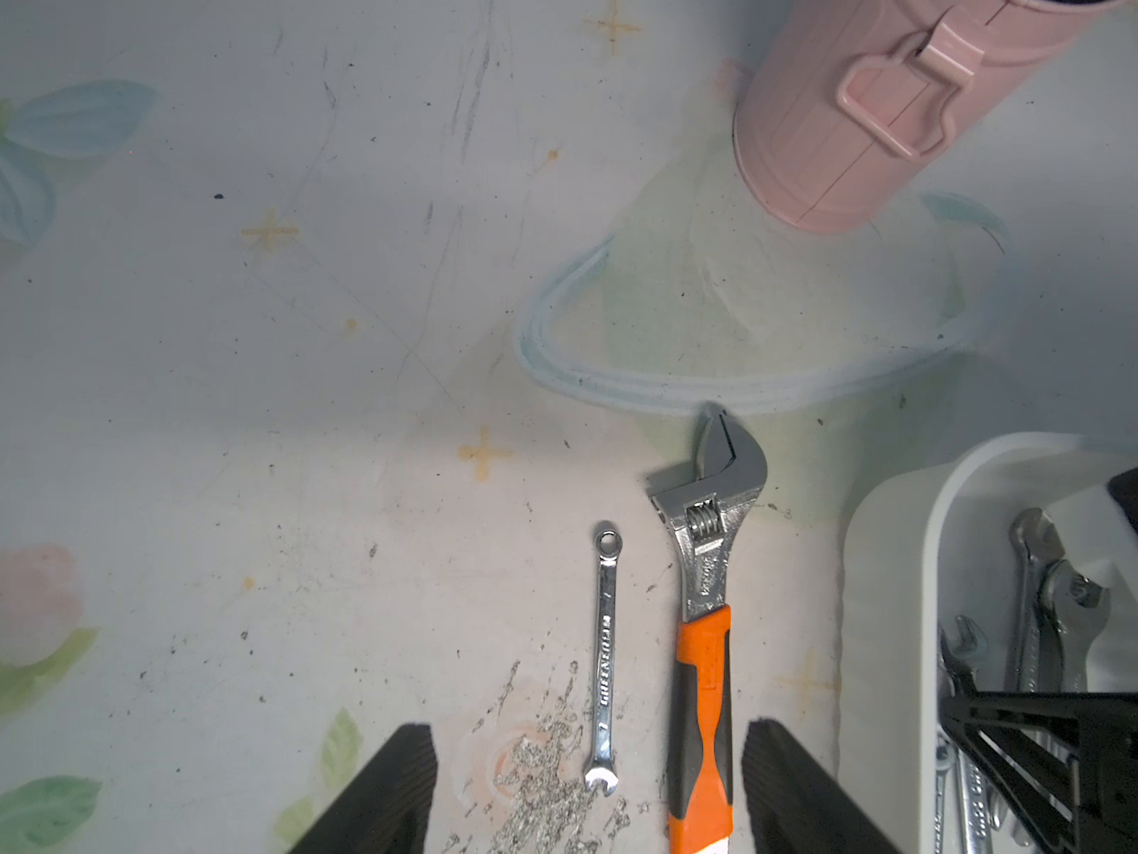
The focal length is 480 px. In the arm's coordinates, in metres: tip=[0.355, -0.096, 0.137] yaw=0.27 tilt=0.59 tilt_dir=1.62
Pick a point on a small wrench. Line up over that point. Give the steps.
Small wrench: at (599, 772)
Where the gripper would land: (550, 600)
Gap right in the picture ~ 0.023 m
Gap up in the picture ~ -0.072 m
Picture right, in the arm's axes = (cos(yaw), sin(yaw)) = (cos(0.27), sin(0.27)) = (0.964, 0.267)
Picture up, in the arm's axes = (-sin(yaw), cos(yaw)) = (-0.267, 0.964)
Move = gap right * picture right + gap up * picture up = 0.023 * (0.964, 0.267) + (-0.072) * (-0.267, 0.964) = (0.041, -0.063) m
Goal = tip + move = (0.355, -0.096) + (0.041, -0.063) = (0.396, -0.159) m
Length of the move = sqrt(0.041**2 + (-0.063)**2) = 0.075 m
Lined up before moving (within 0.02 m)? 0.075 >= 0.02, so no
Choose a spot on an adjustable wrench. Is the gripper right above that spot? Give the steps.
Adjustable wrench: at (704, 508)
Where the gripper would land: (550, 600)
Gap right in the picture ~ 0.071 m
Gap up in the picture ~ 0.039 m
Picture right, in the arm's axes = (cos(yaw), sin(yaw)) = (cos(0.27), sin(0.27)) = (0.964, 0.267)
Picture up, in the arm's axes = (-sin(yaw), cos(yaw)) = (-0.267, 0.964)
Move = gap right * picture right + gap up * picture up = 0.071 * (0.964, 0.267) + 0.039 * (-0.267, 0.964) = (0.058, 0.057) m
Goal = tip + move = (0.355, -0.096) + (0.058, 0.057) = (0.413, -0.039) m
Length of the move = sqrt(0.058**2 + 0.057**2) = 0.081 m
Lined up (within 0.02 m)? 0.081 >= 0.02, so no
